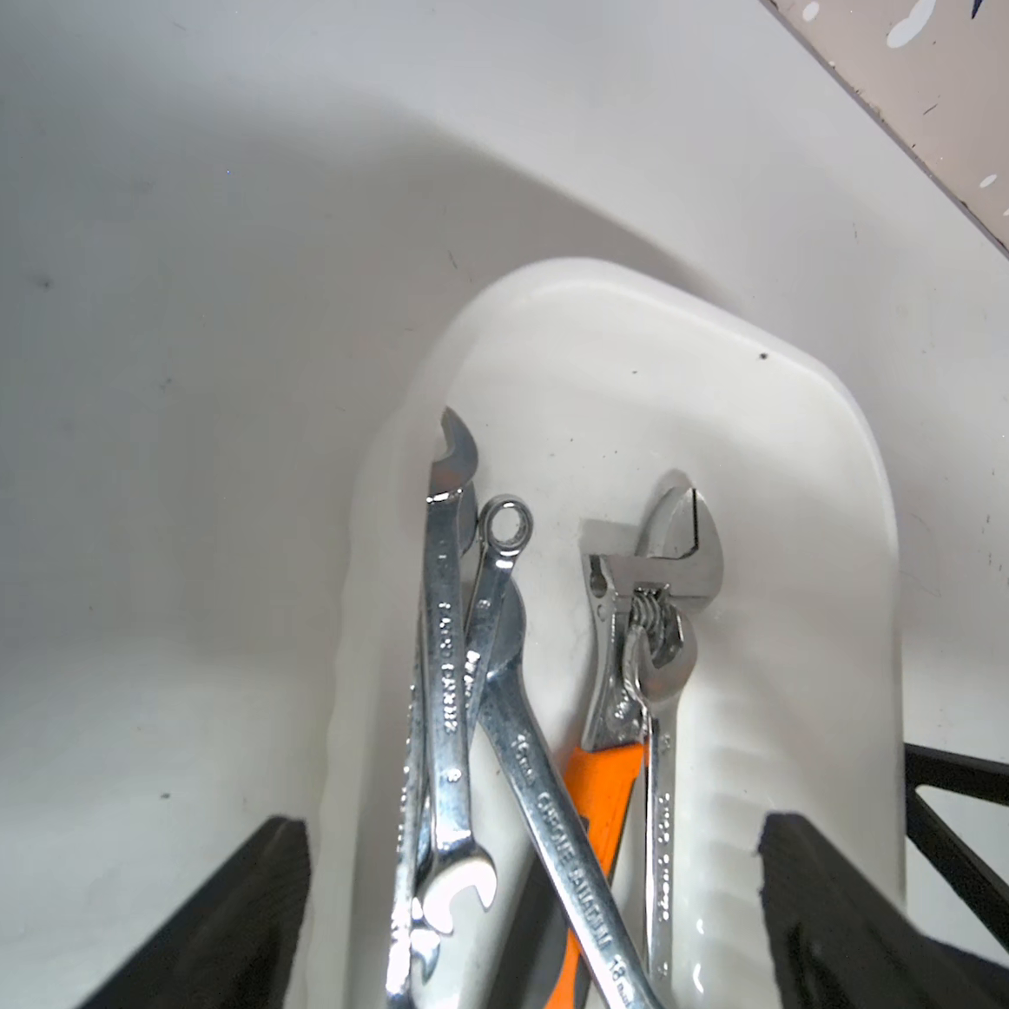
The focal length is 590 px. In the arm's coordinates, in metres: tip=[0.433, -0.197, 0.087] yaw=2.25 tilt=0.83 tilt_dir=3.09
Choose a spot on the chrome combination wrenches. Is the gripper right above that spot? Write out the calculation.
Chrome combination wrenches: pixel (449, 683)
Where the gripper would land: (390, 748)
Error right in the image ≈ 0.016 m
Error up in the image ≈ 0.014 m
Image right, in the arm's axes = (cos(yaw), sin(yaw)) = (cos(2.25), sin(2.25)) = (-0.628, 0.778)
Image up, in the arm's axes = (-sin(yaw), cos(yaw)) = (-0.778, -0.628)
Move = error right · image right + error up · image up = 0.016 · (-0.628, 0.778) + 0.014 · (-0.778, -0.628) = (-0.021, 0.004) m
New position = tip + move = (0.433, -0.197) + (-0.021, 0.004) = (0.412, -0.193) m
Length of the move = √((-0.021)² + 0.004²) = 0.021 m
Lined up (within 0.02 m)? 0.021 ≥ 0.02, so no
